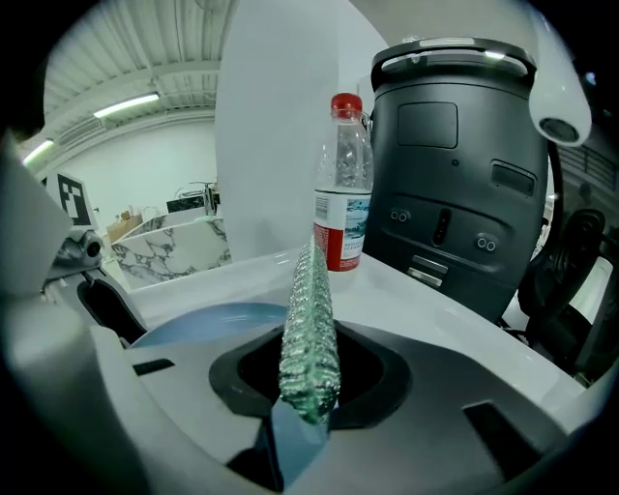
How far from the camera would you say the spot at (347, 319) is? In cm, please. 15.5
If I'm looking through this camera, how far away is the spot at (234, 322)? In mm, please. 143
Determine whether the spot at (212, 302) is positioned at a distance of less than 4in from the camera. No
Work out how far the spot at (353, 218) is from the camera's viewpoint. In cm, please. 14.2
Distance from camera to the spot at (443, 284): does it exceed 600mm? No
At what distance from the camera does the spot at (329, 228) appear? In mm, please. 150
